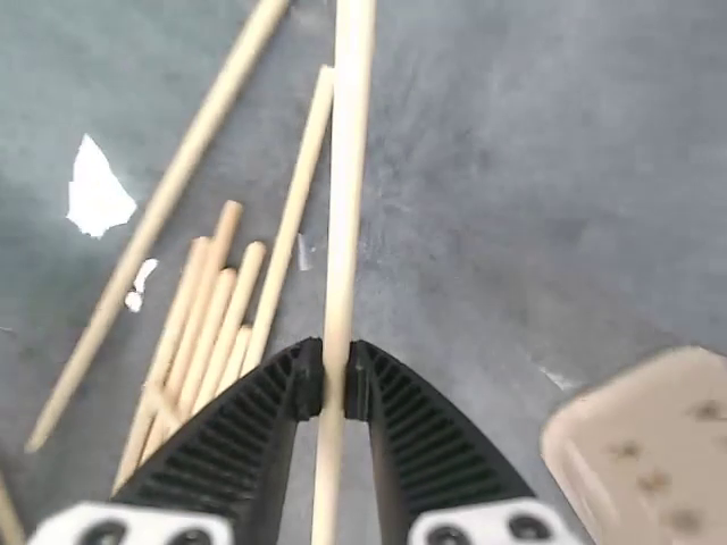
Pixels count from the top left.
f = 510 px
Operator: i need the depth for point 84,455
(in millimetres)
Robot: About 191mm
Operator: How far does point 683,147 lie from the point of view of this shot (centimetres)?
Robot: About 16.3cm
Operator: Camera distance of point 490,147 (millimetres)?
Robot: About 163mm
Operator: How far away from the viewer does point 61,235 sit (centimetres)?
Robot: About 17.0cm
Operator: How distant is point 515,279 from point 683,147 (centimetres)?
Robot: About 6.6cm
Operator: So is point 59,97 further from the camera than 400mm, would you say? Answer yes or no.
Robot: No
